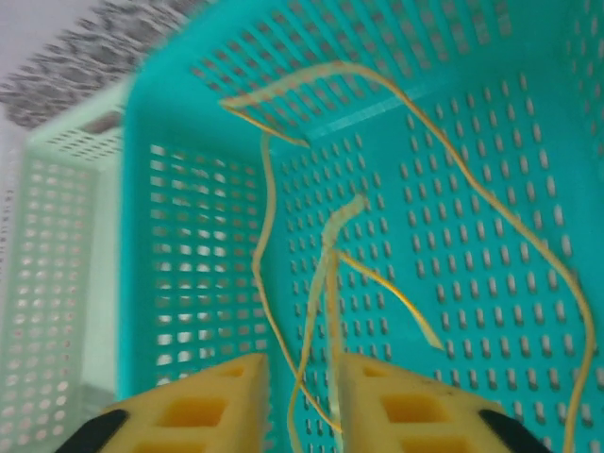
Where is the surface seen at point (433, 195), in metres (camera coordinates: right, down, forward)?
(0.076, -0.020, 0.214)

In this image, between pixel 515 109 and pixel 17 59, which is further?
pixel 17 59

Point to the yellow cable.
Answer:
[327, 247]

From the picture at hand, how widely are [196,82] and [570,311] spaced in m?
0.23

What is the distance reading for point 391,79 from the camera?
0.714 ft

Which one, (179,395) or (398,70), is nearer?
(179,395)

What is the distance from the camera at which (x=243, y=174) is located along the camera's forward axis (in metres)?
0.27

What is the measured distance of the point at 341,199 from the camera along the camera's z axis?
24.8 centimetres

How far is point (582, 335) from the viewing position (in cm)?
16.7

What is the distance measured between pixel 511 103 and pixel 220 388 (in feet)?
0.67

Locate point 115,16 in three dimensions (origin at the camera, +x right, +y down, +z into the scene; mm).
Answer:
(-146, -168, 288)

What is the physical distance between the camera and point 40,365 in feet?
1.24

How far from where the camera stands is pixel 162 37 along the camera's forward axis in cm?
31.0

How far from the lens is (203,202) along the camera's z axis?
24.3cm

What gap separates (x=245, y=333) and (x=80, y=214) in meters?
0.29

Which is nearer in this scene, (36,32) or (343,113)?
(343,113)

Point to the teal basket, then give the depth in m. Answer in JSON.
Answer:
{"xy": [160, 113], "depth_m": 0.231}

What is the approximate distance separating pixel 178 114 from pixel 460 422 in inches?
9.07

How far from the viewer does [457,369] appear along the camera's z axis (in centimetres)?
19.5
